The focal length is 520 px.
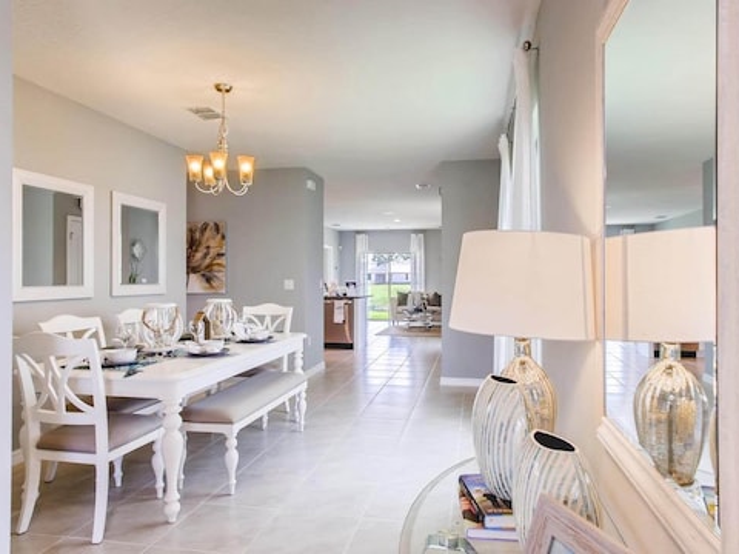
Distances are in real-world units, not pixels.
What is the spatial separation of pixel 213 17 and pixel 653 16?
2278 millimetres

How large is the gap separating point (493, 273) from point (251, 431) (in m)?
3.28

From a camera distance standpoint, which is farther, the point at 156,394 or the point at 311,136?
the point at 311,136

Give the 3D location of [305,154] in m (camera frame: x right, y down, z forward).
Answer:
(-0.67, -1.28, 5.49)

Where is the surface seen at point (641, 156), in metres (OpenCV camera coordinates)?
(0.53, -0.24, 1.01)

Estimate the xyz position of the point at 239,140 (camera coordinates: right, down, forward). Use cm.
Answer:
(-123, -129, 498)

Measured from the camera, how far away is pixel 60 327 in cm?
320

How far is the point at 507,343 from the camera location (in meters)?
3.46

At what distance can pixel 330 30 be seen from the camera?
2.73 meters

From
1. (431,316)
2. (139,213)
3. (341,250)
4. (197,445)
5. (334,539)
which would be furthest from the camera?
(341,250)

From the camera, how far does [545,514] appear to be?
769mm

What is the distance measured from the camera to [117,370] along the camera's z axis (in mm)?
2654

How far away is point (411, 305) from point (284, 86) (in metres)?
8.93

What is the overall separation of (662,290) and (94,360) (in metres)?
2.29

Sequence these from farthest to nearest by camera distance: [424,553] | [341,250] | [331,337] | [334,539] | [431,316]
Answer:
[341,250] > [431,316] > [331,337] > [334,539] > [424,553]

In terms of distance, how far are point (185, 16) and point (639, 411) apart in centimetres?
264

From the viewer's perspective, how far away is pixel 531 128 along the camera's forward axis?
265cm

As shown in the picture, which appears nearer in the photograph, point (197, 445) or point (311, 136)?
point (197, 445)

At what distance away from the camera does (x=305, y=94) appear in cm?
369

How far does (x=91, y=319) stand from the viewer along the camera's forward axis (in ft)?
11.5

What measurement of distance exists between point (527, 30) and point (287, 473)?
2835mm

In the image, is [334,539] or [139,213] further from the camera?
[139,213]

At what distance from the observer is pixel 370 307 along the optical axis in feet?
50.1
